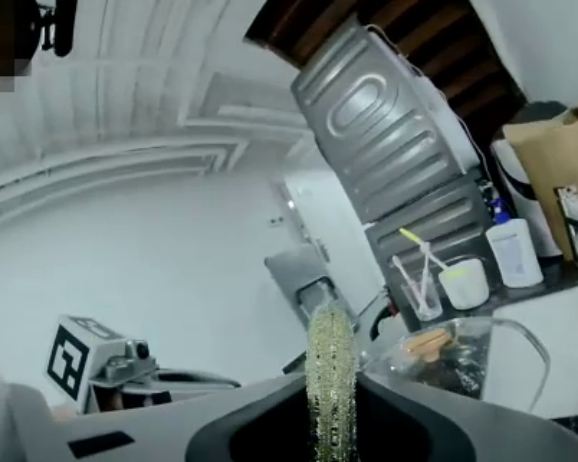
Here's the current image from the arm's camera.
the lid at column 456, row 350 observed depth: 24.9 centimetres
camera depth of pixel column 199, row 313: 174.8 centimetres
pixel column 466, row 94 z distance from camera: 143.5 centimetres
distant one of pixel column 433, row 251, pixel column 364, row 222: Pixel column 364, row 222
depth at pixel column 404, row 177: 74.4 centimetres
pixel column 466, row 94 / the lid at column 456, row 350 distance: 231.4 centimetres
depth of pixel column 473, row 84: 130.3 centimetres
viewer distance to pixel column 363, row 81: 78.8 centimetres
